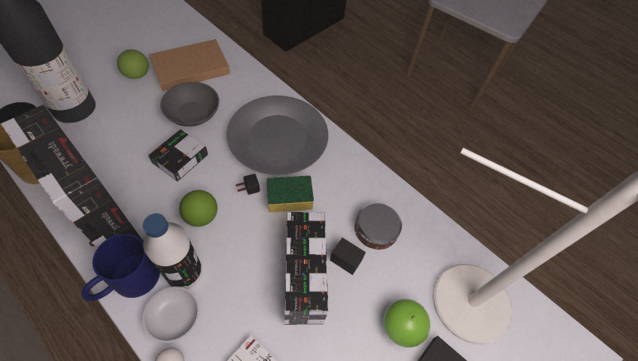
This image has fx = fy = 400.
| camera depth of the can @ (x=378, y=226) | 73.5 centimetres. |
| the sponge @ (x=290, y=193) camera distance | 75.3 centimetres. |
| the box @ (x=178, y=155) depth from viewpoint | 79.3 centimetres. |
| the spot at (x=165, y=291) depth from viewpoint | 65.8 centimetres. |
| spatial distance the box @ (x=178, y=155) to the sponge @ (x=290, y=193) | 23.8 centimetres. |
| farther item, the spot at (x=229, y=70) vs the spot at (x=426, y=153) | The spot at (x=426, y=153). |
